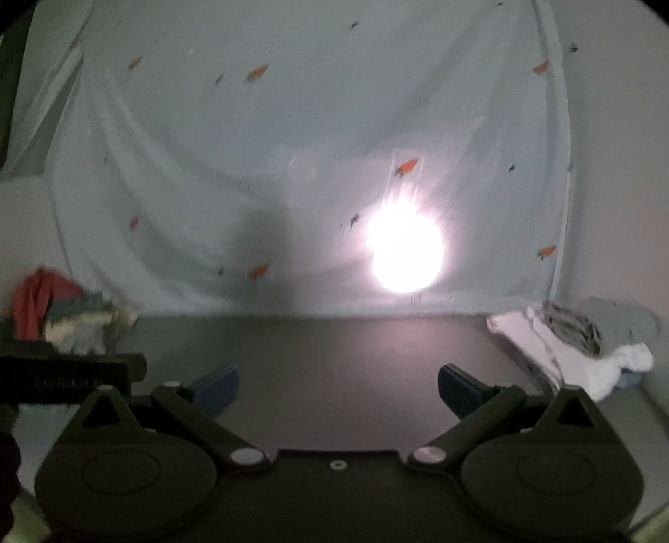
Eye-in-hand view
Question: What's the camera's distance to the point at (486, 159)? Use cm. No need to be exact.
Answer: The point at (486, 159) appears at a camera distance of 74 cm.

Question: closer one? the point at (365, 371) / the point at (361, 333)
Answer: Between the point at (365, 371) and the point at (361, 333), the one closer to the camera is the point at (365, 371).

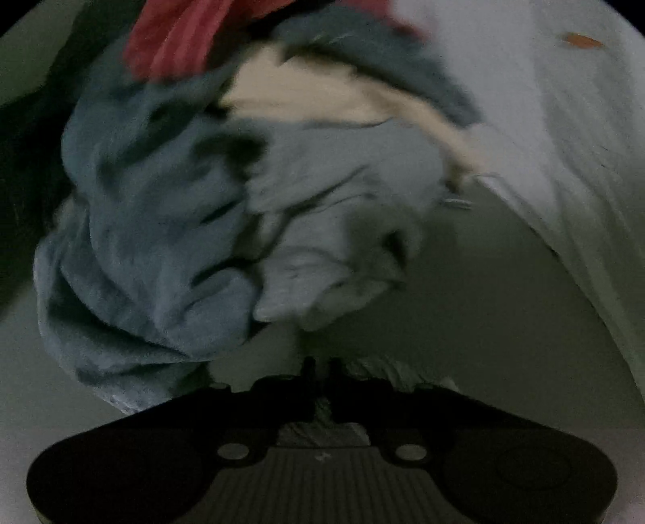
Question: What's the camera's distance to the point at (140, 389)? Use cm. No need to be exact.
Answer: The point at (140, 389) appears at a camera distance of 15 cm.

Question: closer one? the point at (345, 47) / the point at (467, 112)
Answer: Between the point at (345, 47) and the point at (467, 112), the one closer to the camera is the point at (345, 47).

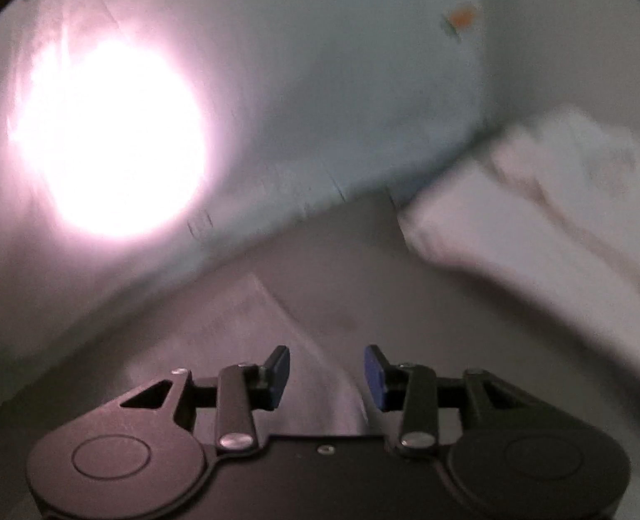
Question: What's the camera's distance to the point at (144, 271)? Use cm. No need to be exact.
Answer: The point at (144, 271) appears at a camera distance of 35 cm.

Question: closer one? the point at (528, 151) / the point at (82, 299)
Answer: Between the point at (528, 151) and the point at (82, 299), the one closer to the camera is the point at (528, 151).

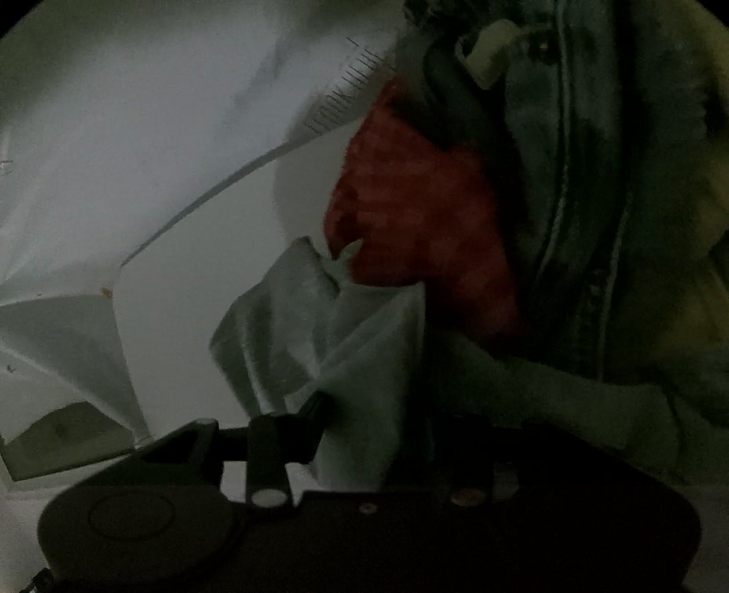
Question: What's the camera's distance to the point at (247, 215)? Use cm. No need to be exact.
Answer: The point at (247, 215) appears at a camera distance of 31 cm.

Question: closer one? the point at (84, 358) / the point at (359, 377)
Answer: Between the point at (84, 358) and the point at (359, 377), the one closer to the camera is the point at (359, 377).

